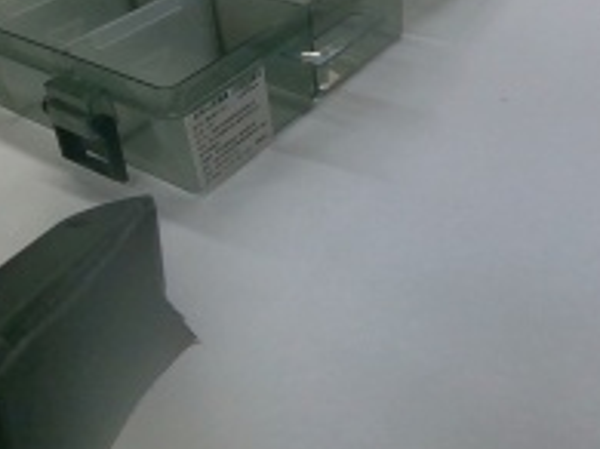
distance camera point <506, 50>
It's roughly 26.8 cm from the lens.
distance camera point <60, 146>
It's roughly 23.4 cm from the lens.
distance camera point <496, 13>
It's roughly 29.3 cm from the lens.
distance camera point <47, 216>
It's roughly 22.4 cm from the lens.
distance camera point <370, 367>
It's roughly 16.7 cm from the lens.
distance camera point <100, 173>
It's roughly 22.9 cm from the lens.
